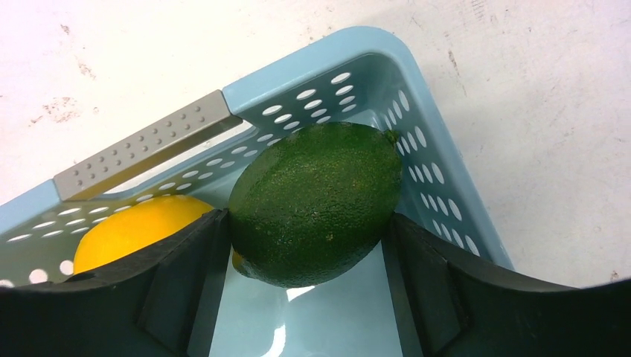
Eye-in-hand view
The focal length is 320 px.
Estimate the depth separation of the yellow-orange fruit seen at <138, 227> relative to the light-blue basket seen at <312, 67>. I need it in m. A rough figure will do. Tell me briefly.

by 0.04 m

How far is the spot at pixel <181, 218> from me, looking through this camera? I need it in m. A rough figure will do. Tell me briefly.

Looks like 0.16 m.

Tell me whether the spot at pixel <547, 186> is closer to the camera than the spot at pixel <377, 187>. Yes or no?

no

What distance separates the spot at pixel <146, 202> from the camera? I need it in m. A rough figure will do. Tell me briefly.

Somewhere near 0.16 m.

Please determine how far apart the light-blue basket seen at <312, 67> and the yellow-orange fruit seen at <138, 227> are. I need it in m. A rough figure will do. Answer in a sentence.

That's roughly 0.11 m.

